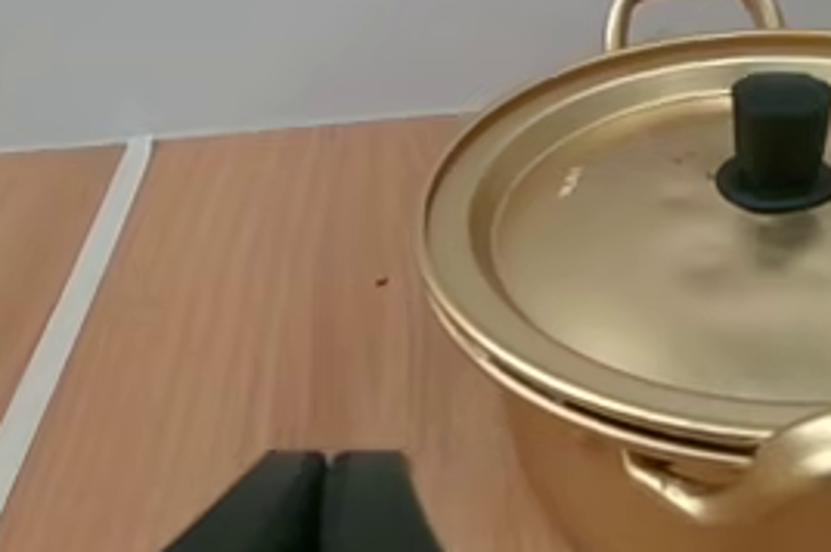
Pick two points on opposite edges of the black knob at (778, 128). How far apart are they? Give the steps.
Physical size ≈ 3.1 cm
Edge pixels: (778, 72), (778, 212)
Apparent size = 212 − 72 = 140 px
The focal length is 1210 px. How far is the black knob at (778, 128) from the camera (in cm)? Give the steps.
Distance from the camera = focal length × physical size ÷ apparent size = 1210 × 3.1 ÷ 140 = 26.8 cm
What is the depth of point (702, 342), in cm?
24.5
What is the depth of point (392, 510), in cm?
10.9
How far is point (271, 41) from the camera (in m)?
0.48
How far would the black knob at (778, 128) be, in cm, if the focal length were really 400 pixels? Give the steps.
Distance from the camera = focal length × physical size ÷ apparent size = 400 × 3.1 ÷ 140 = 8.9 cm
